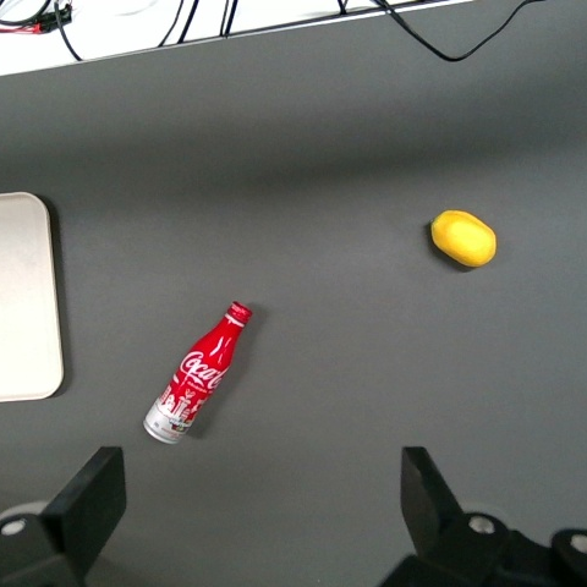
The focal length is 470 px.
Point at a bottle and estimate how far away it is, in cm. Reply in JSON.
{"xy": [197, 376], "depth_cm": 55.6}
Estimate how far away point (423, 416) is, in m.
0.595
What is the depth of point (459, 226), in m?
0.545
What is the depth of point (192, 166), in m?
0.602
